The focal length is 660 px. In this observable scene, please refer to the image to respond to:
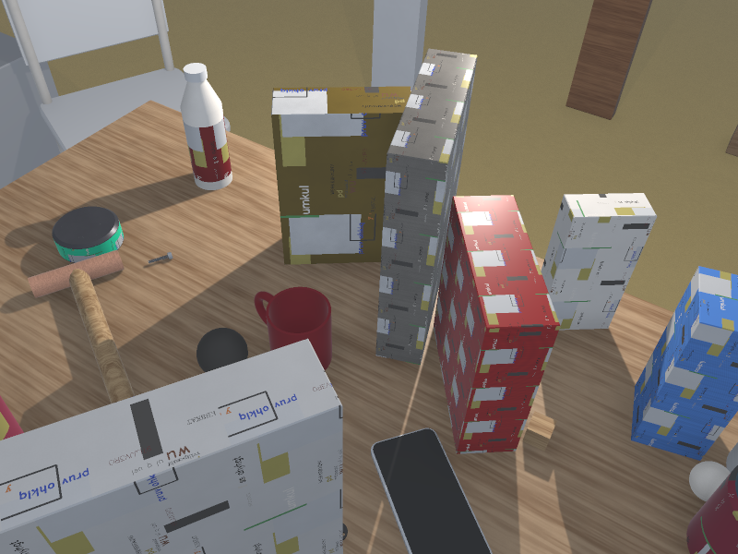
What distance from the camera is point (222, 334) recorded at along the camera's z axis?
72.7 cm

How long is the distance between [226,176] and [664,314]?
2.096 feet

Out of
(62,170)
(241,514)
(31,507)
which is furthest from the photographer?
(62,170)

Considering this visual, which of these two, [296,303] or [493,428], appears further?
[296,303]

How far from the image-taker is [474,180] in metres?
2.50

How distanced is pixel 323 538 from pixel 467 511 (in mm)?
200

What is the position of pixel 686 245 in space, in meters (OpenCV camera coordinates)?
(1.091, -0.109, 2.278)

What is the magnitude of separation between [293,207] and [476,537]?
42.9cm

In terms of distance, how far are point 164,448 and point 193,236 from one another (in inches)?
23.51

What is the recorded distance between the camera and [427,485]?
661 mm

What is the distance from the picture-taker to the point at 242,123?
2.73m

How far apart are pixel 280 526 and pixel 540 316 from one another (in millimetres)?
270

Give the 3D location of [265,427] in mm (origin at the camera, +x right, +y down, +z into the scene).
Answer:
(-58, 84, 369)

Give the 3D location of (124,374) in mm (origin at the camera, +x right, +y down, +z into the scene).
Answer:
(-270, 107, 730)

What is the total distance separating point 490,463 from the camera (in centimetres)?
68.8

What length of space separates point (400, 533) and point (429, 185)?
1.080 ft

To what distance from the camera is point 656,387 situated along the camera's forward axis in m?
0.66

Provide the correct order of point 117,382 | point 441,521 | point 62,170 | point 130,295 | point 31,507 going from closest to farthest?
point 31,507
point 441,521
point 117,382
point 130,295
point 62,170

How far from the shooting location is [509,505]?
65.7 centimetres

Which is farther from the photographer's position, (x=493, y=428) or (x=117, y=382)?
(x=117, y=382)

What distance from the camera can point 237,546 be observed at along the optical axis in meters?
0.44

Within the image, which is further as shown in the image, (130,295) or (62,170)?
(62,170)

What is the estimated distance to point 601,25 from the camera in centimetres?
260.6
